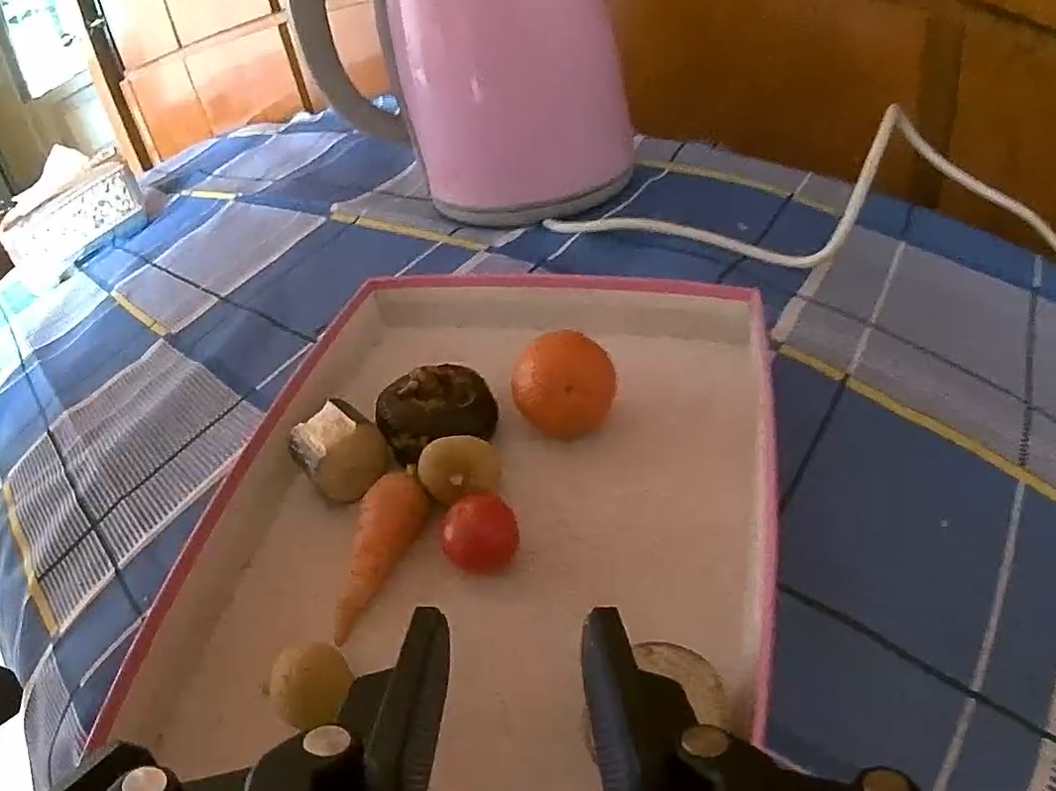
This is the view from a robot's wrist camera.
If a radar at the camera scanned the scene, which of the small red tomato at (480, 537) or the pink kettle would give the longer echo delay?
the pink kettle

Rebuilding this photo as paper cutout layers, should the small red tomato at (480, 537) be placed behind the pink kettle?
no

